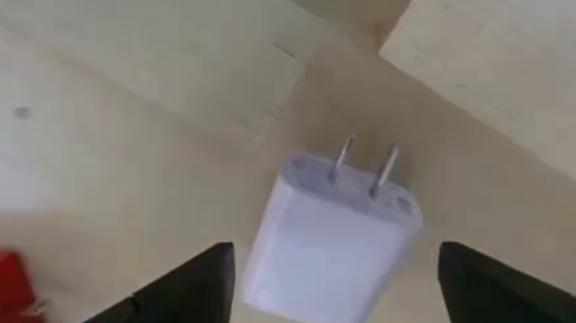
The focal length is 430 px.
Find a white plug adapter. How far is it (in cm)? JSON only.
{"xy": [331, 238], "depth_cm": 10.3}
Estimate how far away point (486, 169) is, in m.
0.118
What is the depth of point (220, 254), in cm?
9.5
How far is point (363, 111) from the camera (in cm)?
11.5
